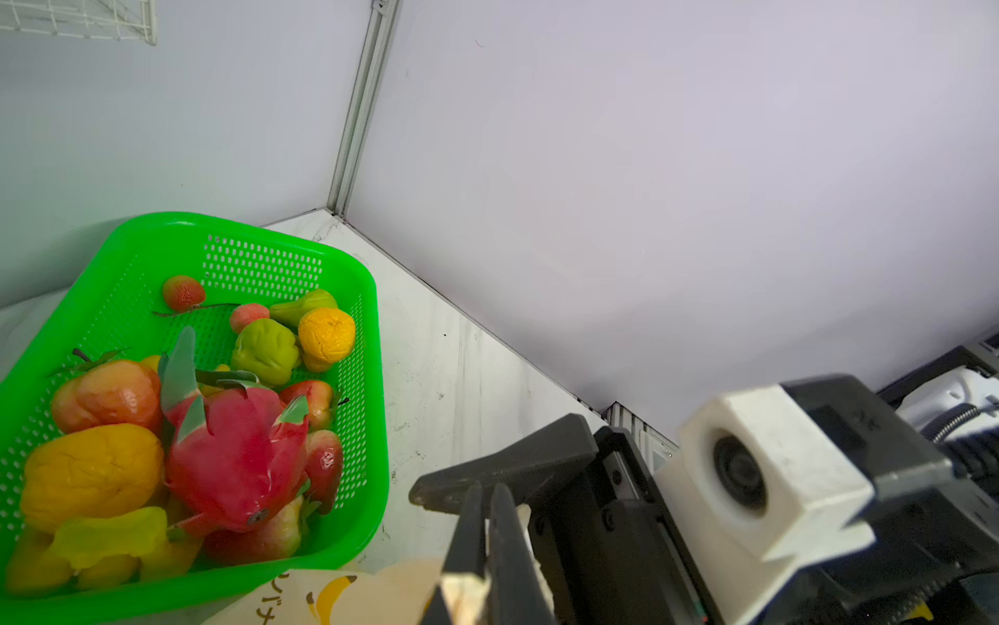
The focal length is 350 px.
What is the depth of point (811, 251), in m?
0.528
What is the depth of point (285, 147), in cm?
57.7
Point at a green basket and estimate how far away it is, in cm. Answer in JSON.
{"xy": [251, 263], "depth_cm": 46.4}
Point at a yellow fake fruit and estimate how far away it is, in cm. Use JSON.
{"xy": [328, 330], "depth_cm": 41.6}
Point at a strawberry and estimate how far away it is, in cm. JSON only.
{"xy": [182, 289], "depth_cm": 41.8}
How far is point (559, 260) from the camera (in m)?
0.665
